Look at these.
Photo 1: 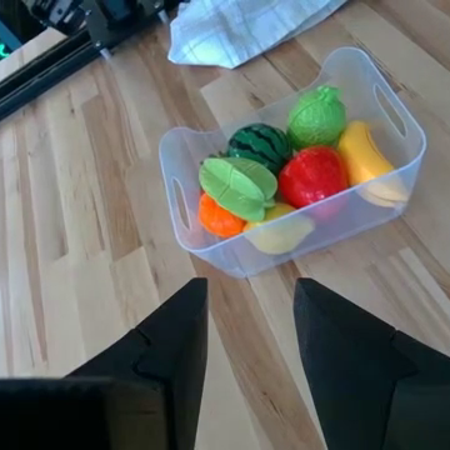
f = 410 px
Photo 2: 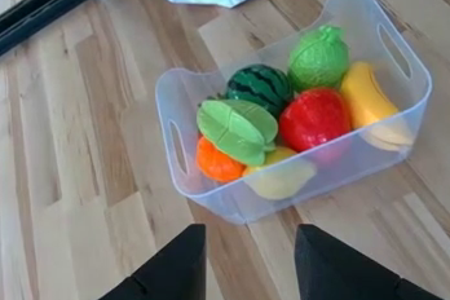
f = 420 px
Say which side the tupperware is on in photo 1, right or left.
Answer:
right
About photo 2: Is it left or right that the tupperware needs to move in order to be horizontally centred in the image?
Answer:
left
